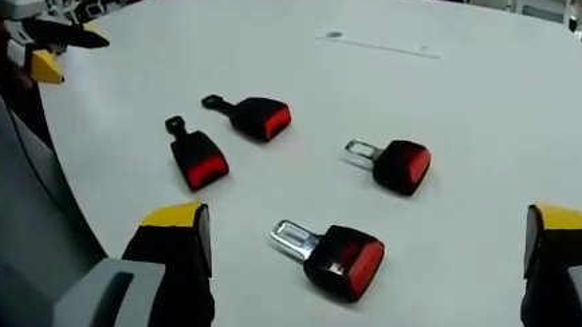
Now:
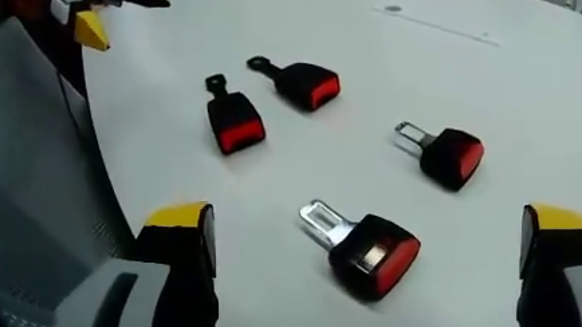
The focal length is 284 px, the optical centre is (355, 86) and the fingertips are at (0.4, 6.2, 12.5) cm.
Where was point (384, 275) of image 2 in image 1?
[356, 277]
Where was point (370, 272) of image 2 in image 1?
[344, 275]
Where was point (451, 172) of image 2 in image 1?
[402, 179]
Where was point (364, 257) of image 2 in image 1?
[335, 263]
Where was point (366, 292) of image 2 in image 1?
[343, 295]
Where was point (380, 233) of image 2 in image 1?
[346, 241]
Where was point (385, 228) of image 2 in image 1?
[350, 235]
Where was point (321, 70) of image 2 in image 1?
[271, 102]
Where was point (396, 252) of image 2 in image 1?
[363, 255]
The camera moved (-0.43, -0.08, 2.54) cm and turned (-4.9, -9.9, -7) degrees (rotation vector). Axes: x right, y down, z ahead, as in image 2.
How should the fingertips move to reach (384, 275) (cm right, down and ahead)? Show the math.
In image 1: (356, 277)
Lens distortion: large, but it mostly cancels out here
Without the rotation = (356, 277) rotated by (4.9, 9.9, 7) degrees = (383, 247)
Disparity in y = 247 − 275 = -28 px
Pixels from centre = 247 − 86 = 161 px
Depth = (focal length × move down − pixels from centre × move ahead) ÷ disparity = (284 × (-0.08) − 161 × 2.54) ÷ (-28) = (-22.72 − 408.94) ÷ (-28) = -431.66 ÷ (-28) = 15.4 cm
Right of the camera ≈ 1.9 cm
Down from the camera ≈ 12.2 cm
Offset = (right, down, depth) − fingertips = (1.9, 12.2, 15.4) − (0.4, 6.2, 12.5) = (1.5, 6.0, 2.9) cm
Between the fingers? no
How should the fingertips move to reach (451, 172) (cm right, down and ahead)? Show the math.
In image 1: (402, 179)
Lens distortion: small
Without the rotation = (402, 179) rotated by (4.9, 9.9, 7) degrees = (442, 164)
Disparity in x = 442 − 451 = -9 px, too small to triangulate
Estimated depth ≈ 23.4 cm
Right of the camera ≈ 8.5 cm
Down from the camera ≈ 7.6 cm
Offset = (right, down, depth) − fingertips = (8.5, 7.6, 23.4) − (0.4, 6.2, 12.5) = (8.1, 1.4, 10.9) cm
Between the fingers? no
